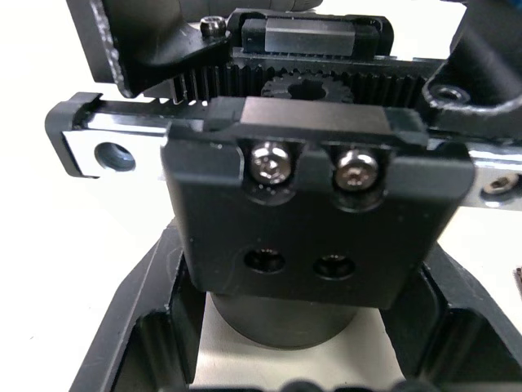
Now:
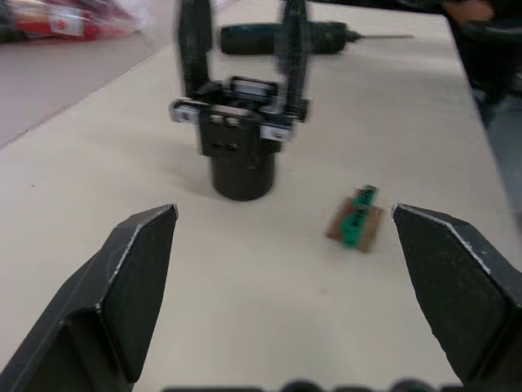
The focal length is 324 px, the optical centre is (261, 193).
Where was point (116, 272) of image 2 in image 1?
on the gripper
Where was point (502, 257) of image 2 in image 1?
on the gripper
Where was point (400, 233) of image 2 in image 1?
on the gripper
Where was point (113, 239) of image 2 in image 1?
on the gripper
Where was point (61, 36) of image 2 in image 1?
out of view
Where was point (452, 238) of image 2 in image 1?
on the gripper
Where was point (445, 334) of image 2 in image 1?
on the gripper
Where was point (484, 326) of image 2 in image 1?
on the gripper
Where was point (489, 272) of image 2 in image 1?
on the gripper
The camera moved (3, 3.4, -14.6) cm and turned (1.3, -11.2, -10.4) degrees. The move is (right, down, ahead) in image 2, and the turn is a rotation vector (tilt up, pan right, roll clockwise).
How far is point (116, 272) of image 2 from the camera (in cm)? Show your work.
Same point in image 1: it moves with the camera, so can't triangulate
Estimated depth ~ 6.3 cm
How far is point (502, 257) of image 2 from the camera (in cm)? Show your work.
Same point in image 1: it moves with the camera, so can't triangulate
Estimated depth ~ 6.5 cm
